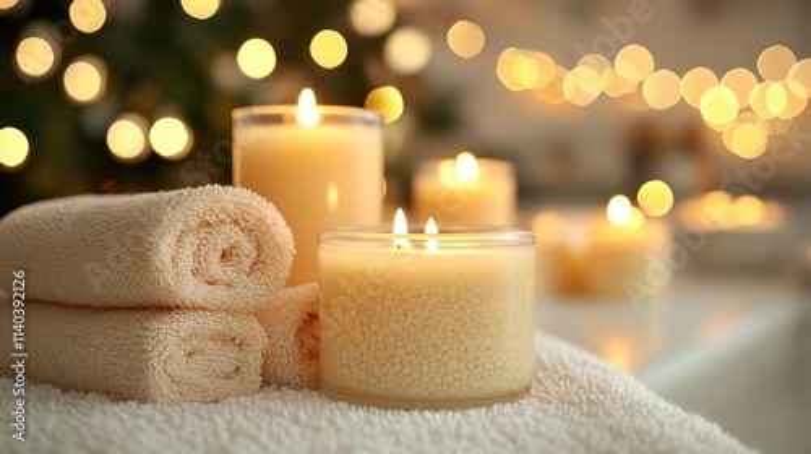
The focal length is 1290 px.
Query: Give me the depth of the glass candle holder at pixel [427, 316]. In mm, please. No need to be exact.
Result: ~585 mm.
Query: i wonder if the glass candle holder at pixel [427, 316] is wider than 200 mm
Return a boolean.
Result: False
Query: What distance separates the rolled beige towel at pixel [292, 338] from the glass candle holder at pixel [427, 316]? In mm, please. No need to be exact.
Result: ~79 mm.
Query: width check, the tall pillar candle at pixel [312, 169] vs 110 mm: is it wider
Return a boolean.
Result: False
Query: Who's farther from the camera here, the tall pillar candle at pixel [312, 169] or the candle glass rim at pixel [422, 239]?
Result: The tall pillar candle.
